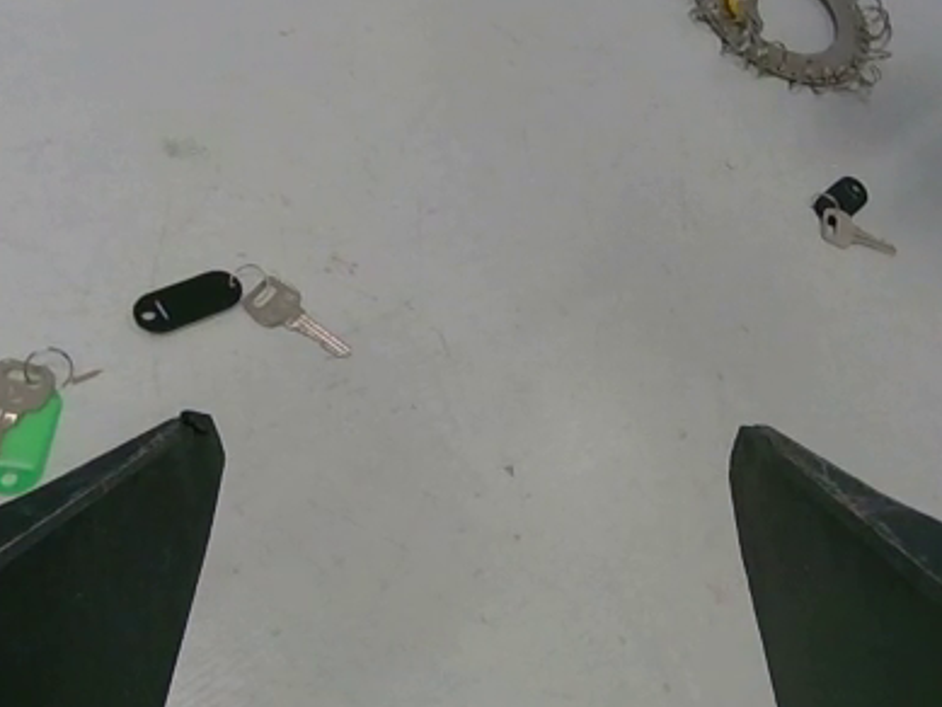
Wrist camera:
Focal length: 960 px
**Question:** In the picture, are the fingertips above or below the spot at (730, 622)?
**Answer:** In the picture, the fingertips are above the spot at (730, 622).

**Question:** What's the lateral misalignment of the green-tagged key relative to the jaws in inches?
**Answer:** Estimate: 7.2 inches left.

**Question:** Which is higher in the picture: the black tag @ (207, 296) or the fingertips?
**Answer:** In the picture, the black tag @ (207, 296) appears higher than the fingertips.

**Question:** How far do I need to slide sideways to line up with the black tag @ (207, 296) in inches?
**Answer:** Best guess: 5.1 inches left.

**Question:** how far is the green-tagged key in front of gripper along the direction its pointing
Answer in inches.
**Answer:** The green-tagged key is 4.2 inches ahead.

